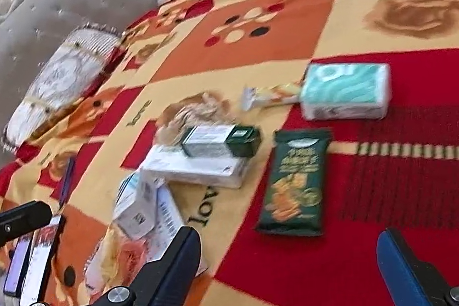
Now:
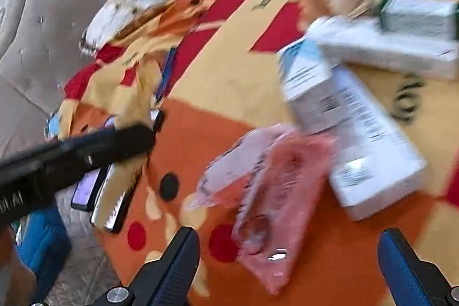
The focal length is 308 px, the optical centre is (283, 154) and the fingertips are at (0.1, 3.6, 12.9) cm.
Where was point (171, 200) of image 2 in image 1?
[71, 286]
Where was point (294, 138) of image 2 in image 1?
[127, 242]
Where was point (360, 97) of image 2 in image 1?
[169, 210]
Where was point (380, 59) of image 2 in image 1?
[187, 178]
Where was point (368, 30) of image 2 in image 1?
[180, 155]
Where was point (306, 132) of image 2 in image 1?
[132, 238]
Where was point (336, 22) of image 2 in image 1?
[162, 150]
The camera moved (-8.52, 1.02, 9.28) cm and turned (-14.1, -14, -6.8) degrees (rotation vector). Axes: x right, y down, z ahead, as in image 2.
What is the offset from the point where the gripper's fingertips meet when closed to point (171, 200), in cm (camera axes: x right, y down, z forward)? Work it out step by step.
Same point in image 1: (71, 286)
Lens distortion: too large to triangulate
Depth ≈ 26.4 cm
Right of the camera ≈ -10.2 cm
Down from the camera ≈ 4.1 cm
From the fingertips = (right, down, depth) − fingertips = (-10.2, 4.1, 26.4) − (0.1, 3.6, 12.9) = (-10.3, 0.5, 13.5) cm
Would closing now pinch that exact spot? no
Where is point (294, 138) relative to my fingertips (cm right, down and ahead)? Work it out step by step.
Same point in image 1: (127, 242)
Lens distortion: too large to triangulate
Depth ≈ 17.8 cm
Right of the camera = (x − centre x) × depth / focal length = (294 − 283) × 17.8 / 308 = 0.6 cm
Down from the camera = (y − centre y) × depth / focal length = (138 − 154) × 17.8 / 308 = -0.9 cm
From the fingertips = (right, down, depth) − fingertips = (0.6, -0.9, 17.8) − (0.1, 3.6, 12.9) = (0.5, -4.5, 4.9) cm
Would closing now pinch that exact spot? no
